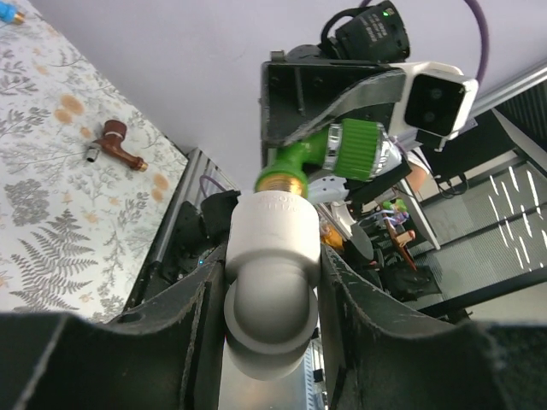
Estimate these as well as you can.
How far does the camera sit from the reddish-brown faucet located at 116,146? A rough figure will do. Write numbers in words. Five hundred eighty-three millimetres.
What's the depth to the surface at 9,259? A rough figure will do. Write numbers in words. Three hundred eighty-four millimetres.
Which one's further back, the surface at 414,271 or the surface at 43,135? The surface at 414,271.
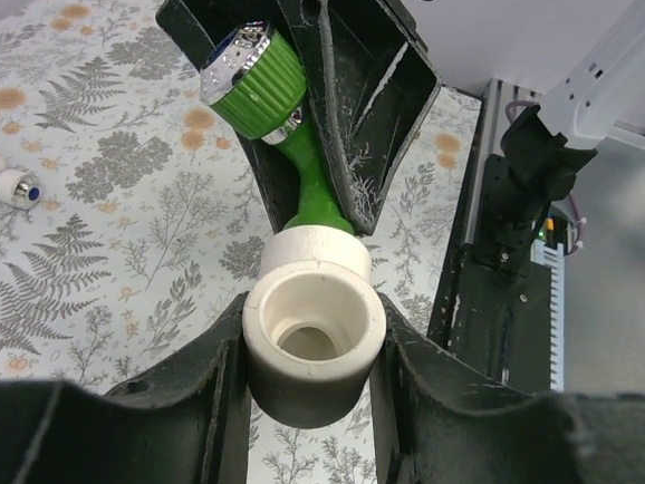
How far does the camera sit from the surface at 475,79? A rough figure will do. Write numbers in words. Seven hundred seventy-five millimetres.
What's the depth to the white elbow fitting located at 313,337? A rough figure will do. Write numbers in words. One hundred twenty millimetres.
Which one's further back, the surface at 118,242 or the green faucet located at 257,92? The surface at 118,242.
